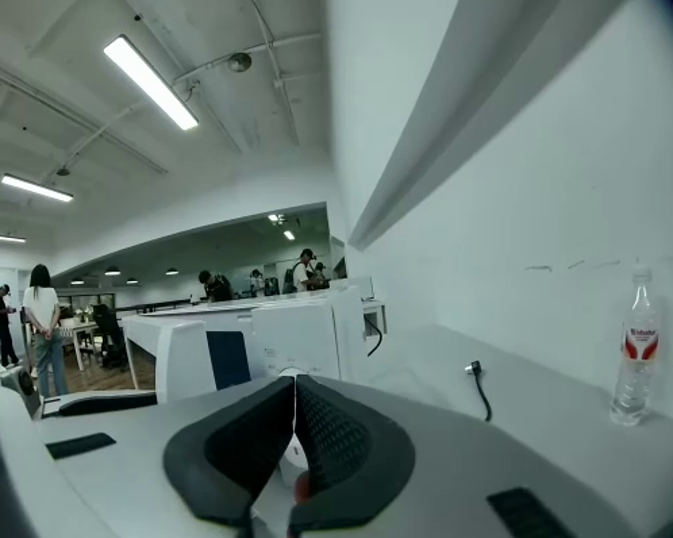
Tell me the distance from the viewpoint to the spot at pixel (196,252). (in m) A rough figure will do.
From where the picture was taken, the spot at pixel (196,252) is about 3.77m away.
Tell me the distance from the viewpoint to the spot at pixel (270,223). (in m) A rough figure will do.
From where the picture was taken, the spot at pixel (270,223) is about 4.02m away.
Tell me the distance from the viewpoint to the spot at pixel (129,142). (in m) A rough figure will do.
From where the picture was taken, the spot at pixel (129,142) is about 1.69m away.
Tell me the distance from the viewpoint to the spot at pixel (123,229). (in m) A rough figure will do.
From where the picture was taken, the spot at pixel (123,229) is about 2.55m away.
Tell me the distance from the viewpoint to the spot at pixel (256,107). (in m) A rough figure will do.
From where the picture was taken, the spot at pixel (256,107) is about 2.00m away.
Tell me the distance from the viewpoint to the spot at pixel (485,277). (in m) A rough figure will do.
From where the picture was taken, the spot at pixel (485,277) is about 0.60m away.
